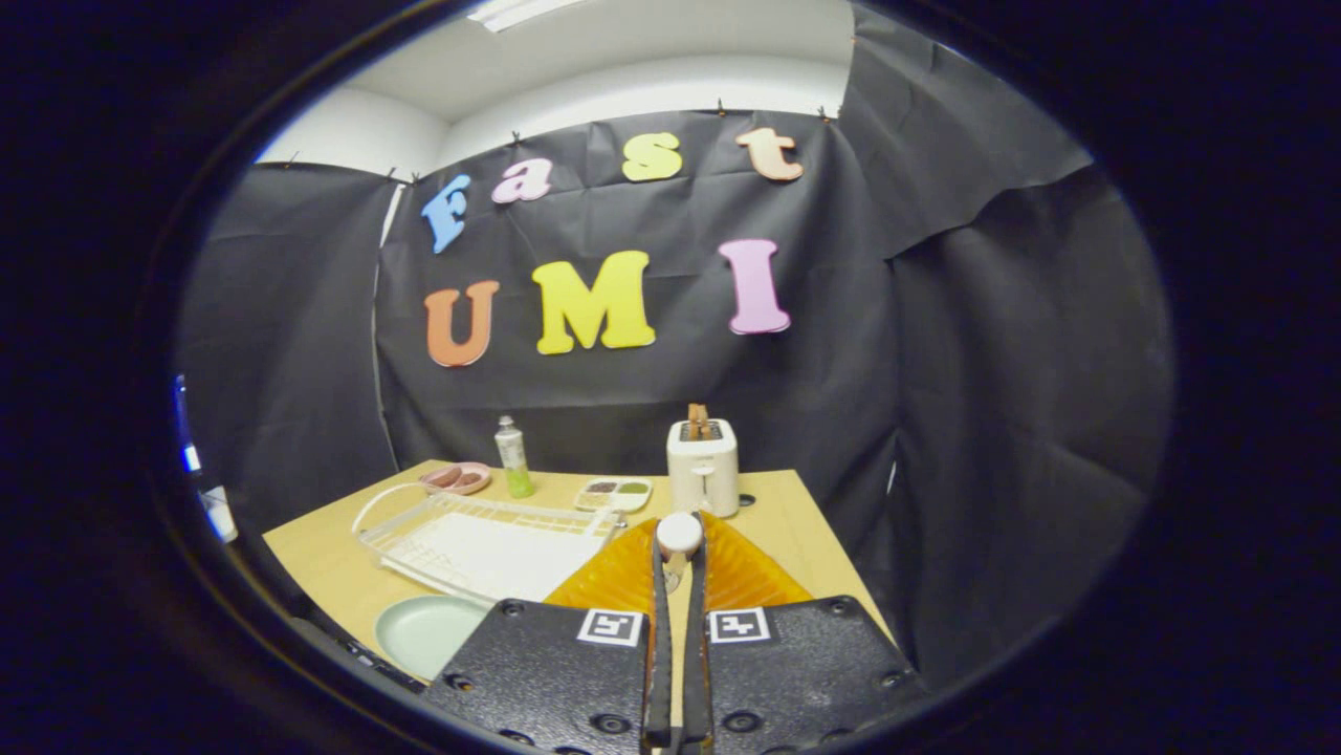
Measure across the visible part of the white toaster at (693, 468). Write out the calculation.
Physical size: about 12.0 cm
Edge pixels: (668, 470), (736, 467)
Size in the image = sqrt((736 - 668)^2 + (470 - 467)^2) = 68 px
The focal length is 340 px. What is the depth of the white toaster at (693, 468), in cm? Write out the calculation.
Distance from the camera = focal length * physical size / size in the image = 340 * 12.0 / 68 = 60.0 cm
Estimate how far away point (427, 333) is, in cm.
89.7
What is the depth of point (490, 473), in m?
0.85
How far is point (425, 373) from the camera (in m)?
0.91
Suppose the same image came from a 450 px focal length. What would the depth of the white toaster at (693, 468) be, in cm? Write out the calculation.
Distance from the camera = focal length * physical size / size in the image = 450 * 12.0 / 68 = 79.4 cm
